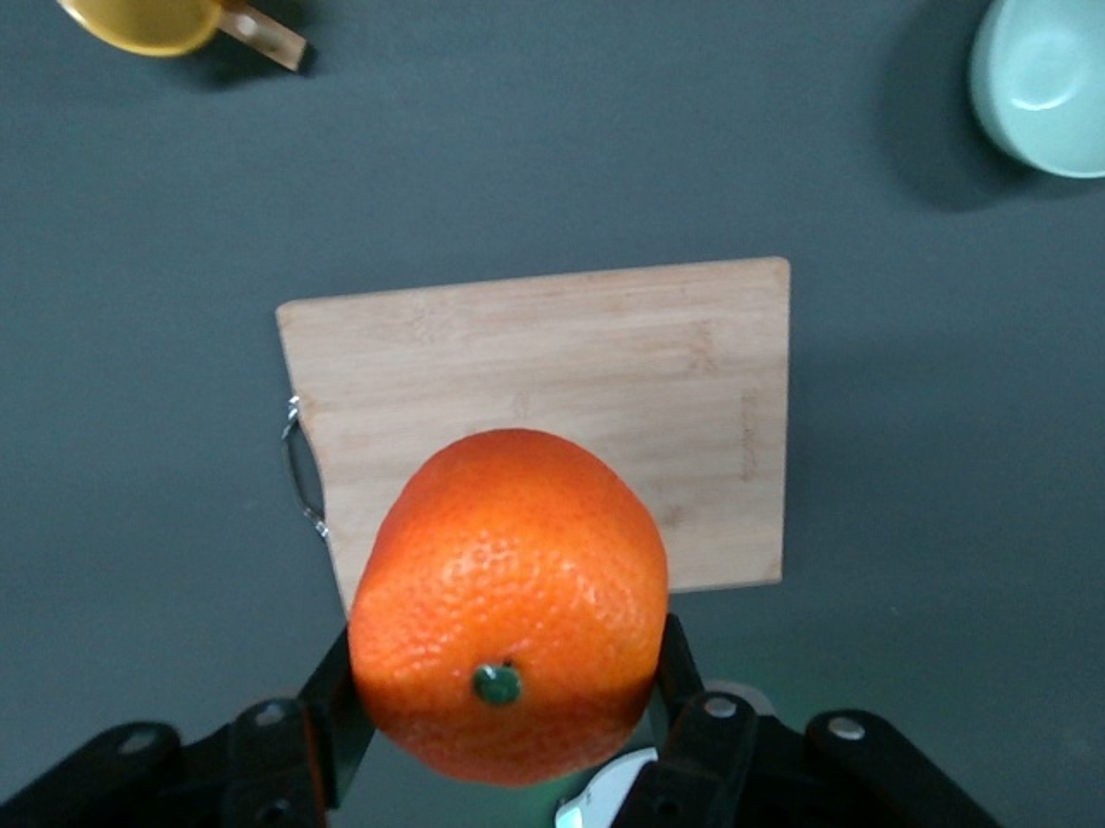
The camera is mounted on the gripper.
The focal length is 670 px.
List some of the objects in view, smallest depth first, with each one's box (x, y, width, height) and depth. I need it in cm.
1. light blue bowl: [970, 0, 135, 178]; 39.7 cm
2. wooden cutting board: [276, 259, 513, 348]; 44.9 cm

